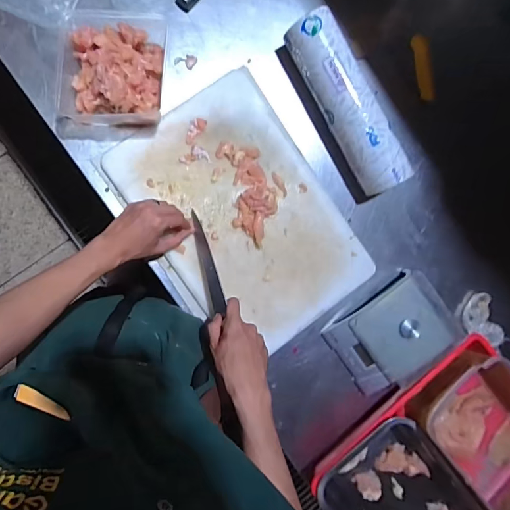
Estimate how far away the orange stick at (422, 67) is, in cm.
65.5
